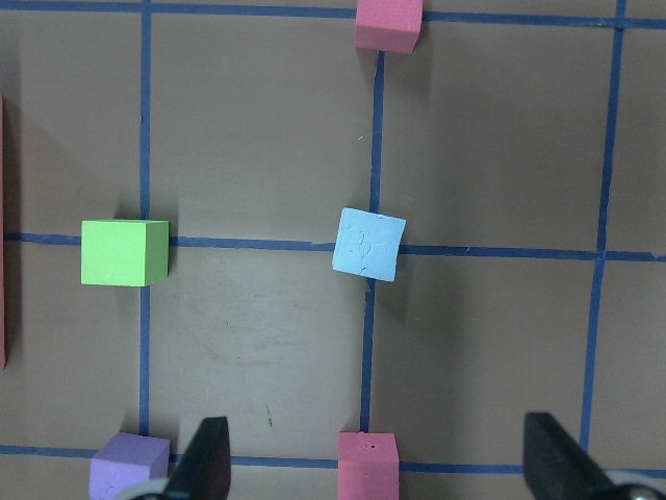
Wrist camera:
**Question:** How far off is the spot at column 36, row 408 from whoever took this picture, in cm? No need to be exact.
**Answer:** About 53 cm from the camera.

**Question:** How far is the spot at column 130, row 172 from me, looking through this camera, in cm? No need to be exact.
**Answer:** Depth: 51 cm.

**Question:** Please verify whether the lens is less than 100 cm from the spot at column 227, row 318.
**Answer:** Yes

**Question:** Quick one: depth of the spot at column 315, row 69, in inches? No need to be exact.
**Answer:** Depth: 20 in.

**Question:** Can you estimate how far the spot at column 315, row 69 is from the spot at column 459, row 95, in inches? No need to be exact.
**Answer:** Close to 6 in.

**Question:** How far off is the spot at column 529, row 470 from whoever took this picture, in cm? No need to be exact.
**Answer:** Its depth is about 14 cm.

